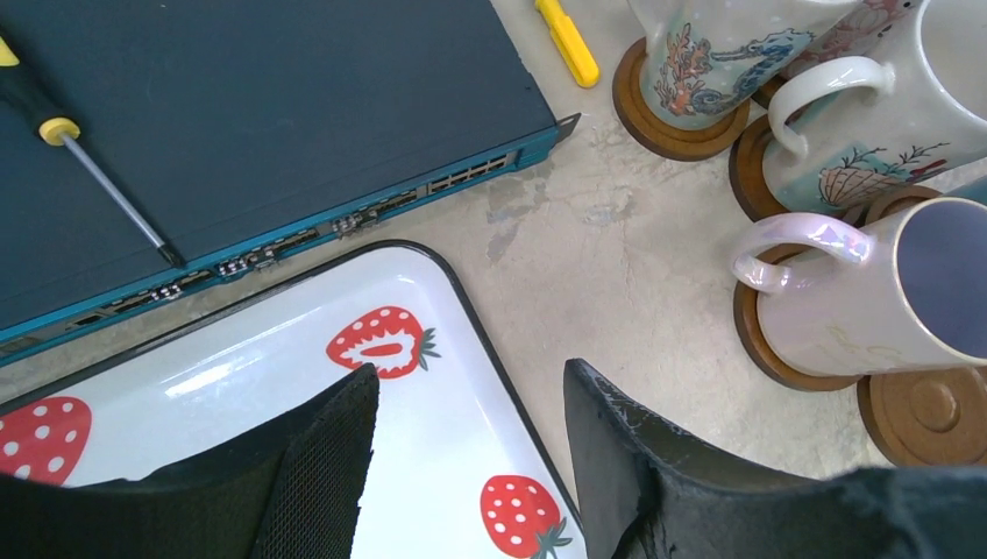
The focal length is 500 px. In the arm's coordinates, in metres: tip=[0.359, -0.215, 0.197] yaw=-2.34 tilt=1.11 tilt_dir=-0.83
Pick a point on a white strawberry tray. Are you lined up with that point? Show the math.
White strawberry tray: pixel (463, 494)
Where the gripper would land if lowered vertically: (453, 400)
Gap right in the image ~ 0.008 m
Gap up in the image ~ -0.057 m
Image right, in the arm's axes = (cos(yaw), sin(yaw)) = (cos(-2.34), sin(-2.34)) = (-0.696, -0.718)
Image up, in the arm's axes = (-sin(yaw), cos(yaw)) = (0.718, -0.696)
Move = gap right * image right + gap up * image up = 0.008 * (-0.696, -0.718) + (-0.057) * (0.718, -0.696) = (-0.046, 0.034) m
New position = tip + move = (0.359, -0.215) + (-0.046, 0.034) = (0.313, -0.181) m
Length of the move = sqrt((-0.046)**2 + 0.034**2) = 0.057 m
Lined up (within 0.02 m)? 0.057 >= 0.02, so no
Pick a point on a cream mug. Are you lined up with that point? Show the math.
Cream mug: pixel (872, 303)
Where the gripper would land if lowered vertically: (453, 400)
Gap right in the image ~ 0.211 m
Gap up in the image ~ 0.045 m
Image right, in the arm's axes = (cos(yaw), sin(yaw)) = (cos(-2.34), sin(-2.34)) = (-0.696, -0.718)
Image up, in the arm's axes = (-sin(yaw), cos(yaw)) = (0.718, -0.696)
Move = gap right * image right + gap up * image up = 0.211 * (-0.696, -0.718) + 0.045 * (0.718, -0.696) = (-0.115, -0.183) m
New position = tip + move = (0.359, -0.215) + (-0.115, -0.183) = (0.244, -0.398) m
Length of the move = sqrt((-0.115)**2 + (-0.183)**2) = 0.216 m
Lined up (within 0.02 m)? 0.216 >= 0.02, so no
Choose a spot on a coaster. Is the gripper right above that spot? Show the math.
Coaster: pixel (680, 144)
Where the gripper would land if lowered vertically: (453, 400)
Gap right in the image ~ 0.164 m
Gap up in the image ~ 0.187 m
Image right, in the arm's axes = (cos(yaw), sin(yaw)) = (cos(-2.34), sin(-2.34)) = (-0.696, -0.718)
Image up, in the arm's axes = (-sin(yaw), cos(yaw)) = (0.718, -0.696)
Move = gap right * image right + gap up * image up = 0.164 * (-0.696, -0.718) + 0.187 * (0.718, -0.696) = (0.020, -0.248) m
New position = tip + move = (0.359, -0.215) + (0.020, -0.248) = (0.379, -0.463) m
Length of the move = sqrt(0.020**2 + (-0.248)**2) = 0.249 m
Lined up (within 0.02 m)? 0.249 >= 0.02, so no
